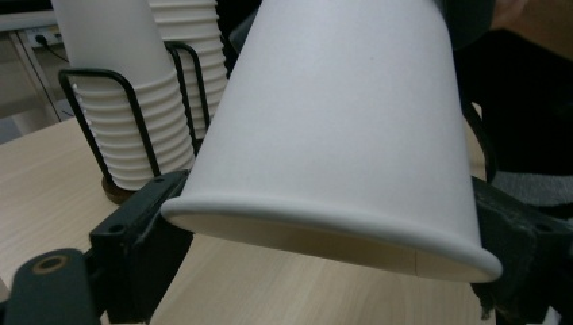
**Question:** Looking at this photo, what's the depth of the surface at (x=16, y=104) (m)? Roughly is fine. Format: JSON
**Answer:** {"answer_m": 1.25}

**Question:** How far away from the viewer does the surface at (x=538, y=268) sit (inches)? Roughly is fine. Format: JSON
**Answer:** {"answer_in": 2}

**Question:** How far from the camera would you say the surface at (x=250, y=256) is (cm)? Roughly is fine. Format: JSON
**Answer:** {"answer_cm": 23}

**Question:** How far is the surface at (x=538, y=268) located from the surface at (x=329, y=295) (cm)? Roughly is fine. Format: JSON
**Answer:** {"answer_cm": 16}

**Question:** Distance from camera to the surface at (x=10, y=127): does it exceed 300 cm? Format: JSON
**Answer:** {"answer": false}

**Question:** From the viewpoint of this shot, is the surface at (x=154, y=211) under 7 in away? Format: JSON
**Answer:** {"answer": true}

